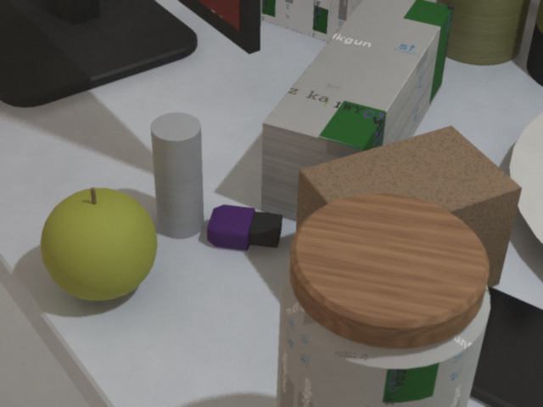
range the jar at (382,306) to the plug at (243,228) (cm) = 24
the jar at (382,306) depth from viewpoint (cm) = 34
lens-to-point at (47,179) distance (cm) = 64
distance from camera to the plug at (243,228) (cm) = 58
